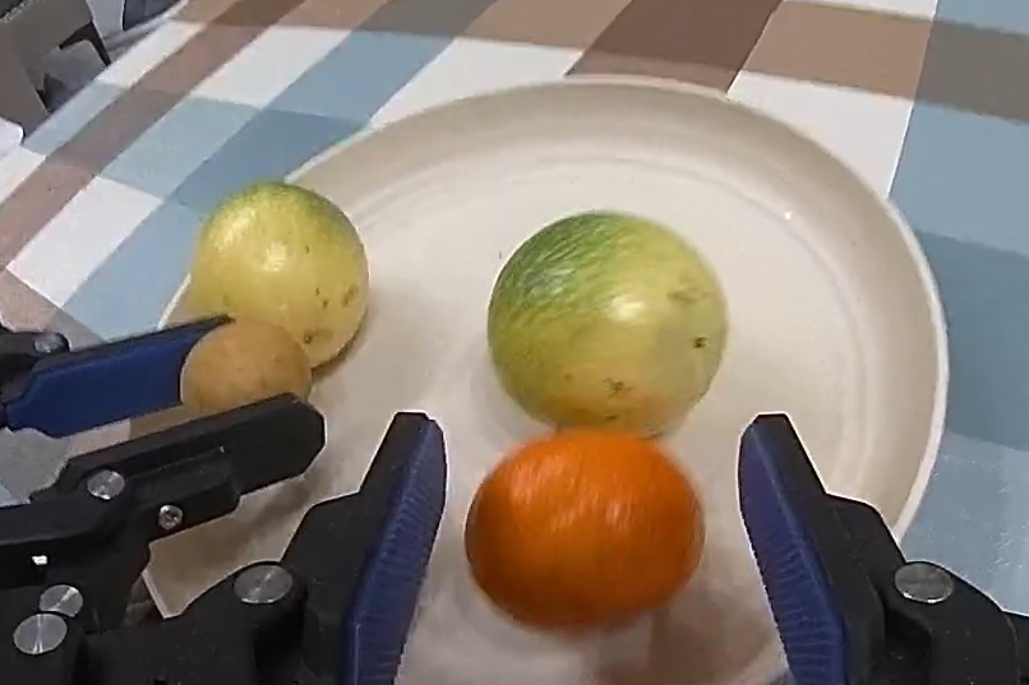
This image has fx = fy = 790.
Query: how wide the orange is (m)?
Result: 0.040
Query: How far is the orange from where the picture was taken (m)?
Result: 0.118
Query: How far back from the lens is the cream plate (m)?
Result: 0.184
